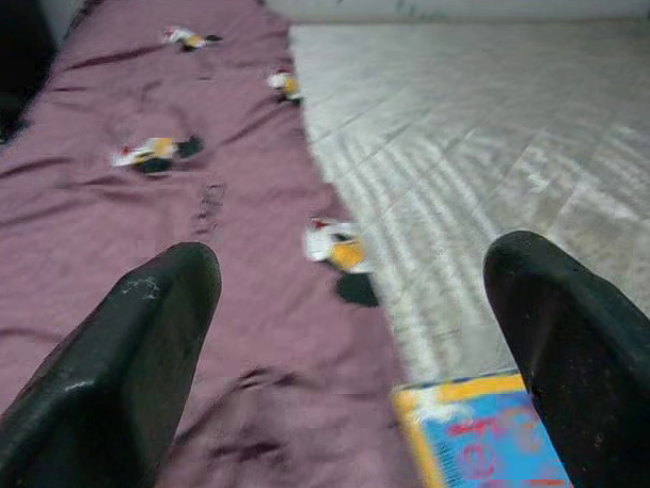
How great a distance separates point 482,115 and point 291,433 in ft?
2.354

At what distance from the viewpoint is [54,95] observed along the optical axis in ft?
2.521

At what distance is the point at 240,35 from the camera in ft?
3.275

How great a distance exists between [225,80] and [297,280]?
1.708 ft

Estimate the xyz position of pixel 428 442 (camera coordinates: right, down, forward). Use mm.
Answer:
(78, 150, 329)

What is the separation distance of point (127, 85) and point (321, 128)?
37.2cm

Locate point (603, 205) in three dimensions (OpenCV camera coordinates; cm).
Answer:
(38.4, -5.3, 59.5)

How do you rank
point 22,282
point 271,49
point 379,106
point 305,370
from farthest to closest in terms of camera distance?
1. point 271,49
2. point 379,106
3. point 22,282
4. point 305,370

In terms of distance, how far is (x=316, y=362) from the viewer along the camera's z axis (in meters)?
0.366

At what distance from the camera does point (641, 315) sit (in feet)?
0.213

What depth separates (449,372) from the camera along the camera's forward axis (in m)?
0.393

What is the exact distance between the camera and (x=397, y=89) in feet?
2.925

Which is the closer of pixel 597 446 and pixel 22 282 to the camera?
pixel 597 446

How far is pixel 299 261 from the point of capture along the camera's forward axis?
464 millimetres

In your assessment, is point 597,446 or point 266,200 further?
point 266,200

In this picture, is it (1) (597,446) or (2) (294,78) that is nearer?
(1) (597,446)

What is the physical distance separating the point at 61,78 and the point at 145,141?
0.336 metres

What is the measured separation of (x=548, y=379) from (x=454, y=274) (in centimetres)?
42.1

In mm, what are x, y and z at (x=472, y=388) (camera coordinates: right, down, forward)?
(125, 123, 370)

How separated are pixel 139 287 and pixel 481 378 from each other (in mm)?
365

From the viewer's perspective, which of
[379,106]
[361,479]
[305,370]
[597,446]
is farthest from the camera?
[379,106]

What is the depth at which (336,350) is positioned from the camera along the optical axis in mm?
378

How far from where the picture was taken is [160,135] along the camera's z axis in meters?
0.658
